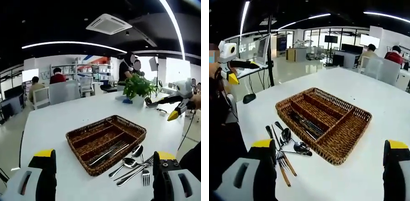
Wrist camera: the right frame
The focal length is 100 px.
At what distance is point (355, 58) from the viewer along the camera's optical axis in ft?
12.38

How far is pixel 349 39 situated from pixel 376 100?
5.74m

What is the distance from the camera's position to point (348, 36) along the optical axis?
177.89 inches

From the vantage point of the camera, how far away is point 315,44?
18.843 ft

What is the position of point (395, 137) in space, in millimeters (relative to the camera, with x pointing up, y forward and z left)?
(-168, 269, -357)

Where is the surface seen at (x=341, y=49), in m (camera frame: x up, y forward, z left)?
(2.655, 4.329, -1.582)

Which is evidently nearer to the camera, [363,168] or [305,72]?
[363,168]

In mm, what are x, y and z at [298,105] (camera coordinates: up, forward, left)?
(-21, 416, 47)

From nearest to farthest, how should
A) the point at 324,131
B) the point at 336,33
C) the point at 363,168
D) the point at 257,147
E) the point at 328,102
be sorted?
the point at 257,147
the point at 363,168
the point at 324,131
the point at 328,102
the point at 336,33

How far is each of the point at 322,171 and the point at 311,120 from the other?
203 mm

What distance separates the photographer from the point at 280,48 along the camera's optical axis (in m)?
5.74

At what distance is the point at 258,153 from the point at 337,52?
483.4 centimetres

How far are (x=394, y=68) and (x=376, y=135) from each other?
978 mm

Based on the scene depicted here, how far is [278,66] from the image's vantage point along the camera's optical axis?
4385 mm

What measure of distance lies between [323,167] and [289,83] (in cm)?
63.5

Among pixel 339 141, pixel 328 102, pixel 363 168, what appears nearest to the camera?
pixel 363 168

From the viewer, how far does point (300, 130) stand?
0.981 feet

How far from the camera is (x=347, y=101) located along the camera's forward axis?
20.56 inches

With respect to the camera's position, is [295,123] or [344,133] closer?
[344,133]

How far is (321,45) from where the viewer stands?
17.344 feet

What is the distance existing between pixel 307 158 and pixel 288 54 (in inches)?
223.23

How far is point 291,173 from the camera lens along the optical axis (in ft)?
0.72

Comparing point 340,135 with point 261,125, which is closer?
point 340,135
